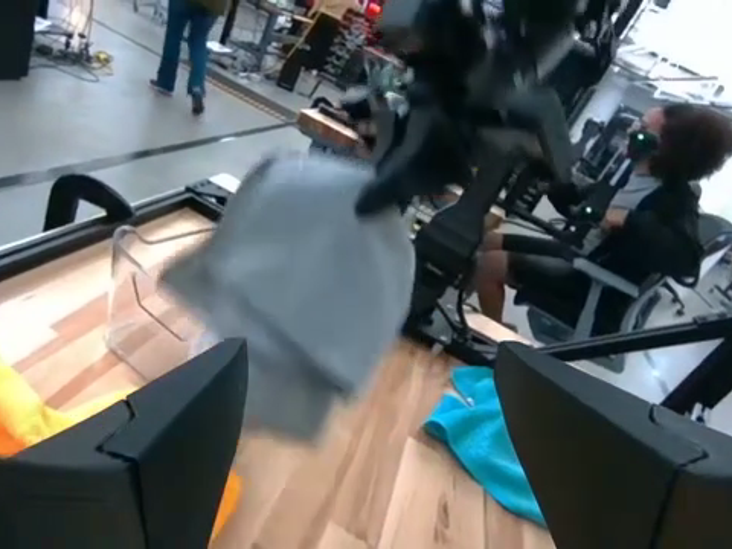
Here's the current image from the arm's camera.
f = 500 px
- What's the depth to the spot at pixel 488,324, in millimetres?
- Around 761 mm.
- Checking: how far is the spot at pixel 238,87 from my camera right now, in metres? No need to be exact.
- Around 4.85 m.
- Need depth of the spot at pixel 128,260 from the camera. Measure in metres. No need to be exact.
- Around 0.39 m.
